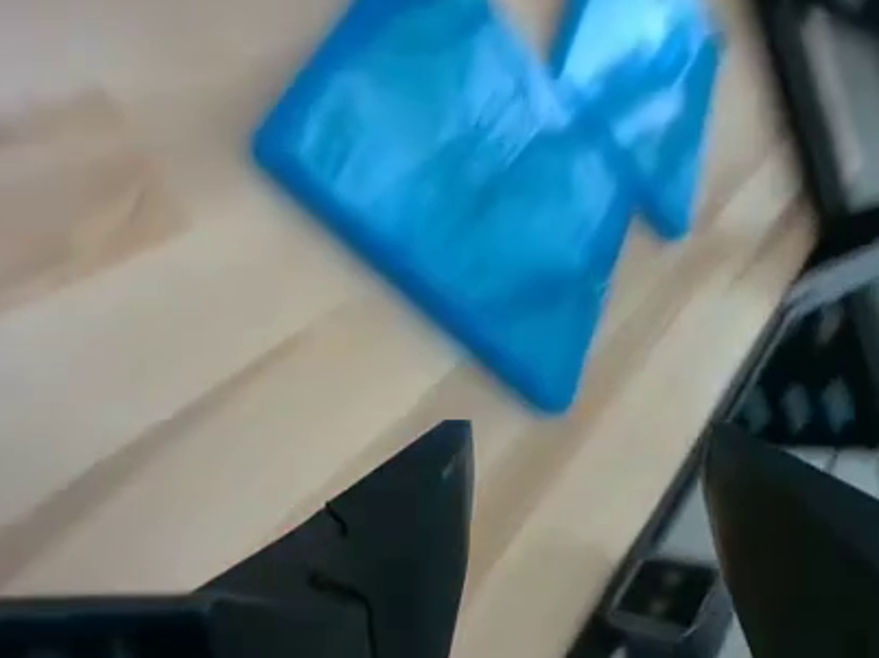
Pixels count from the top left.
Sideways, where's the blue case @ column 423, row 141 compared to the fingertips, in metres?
left 0.052
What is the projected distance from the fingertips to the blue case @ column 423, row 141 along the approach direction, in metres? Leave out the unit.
0.191
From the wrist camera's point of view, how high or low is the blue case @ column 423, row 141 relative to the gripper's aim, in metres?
up 0.030
